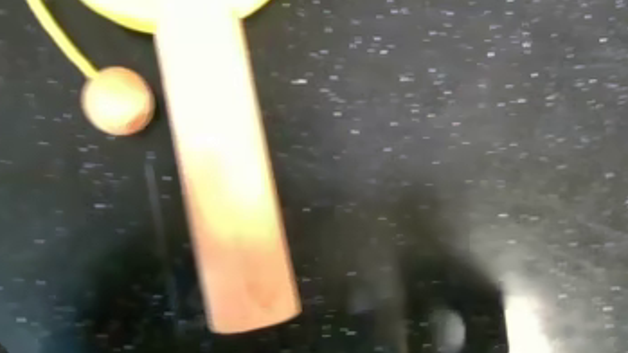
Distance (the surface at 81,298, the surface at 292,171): 4.6 cm
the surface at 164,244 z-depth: 11.0 cm
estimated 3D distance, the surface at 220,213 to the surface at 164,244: 1.9 cm
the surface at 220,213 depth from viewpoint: 9.8 cm
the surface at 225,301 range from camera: 9.7 cm
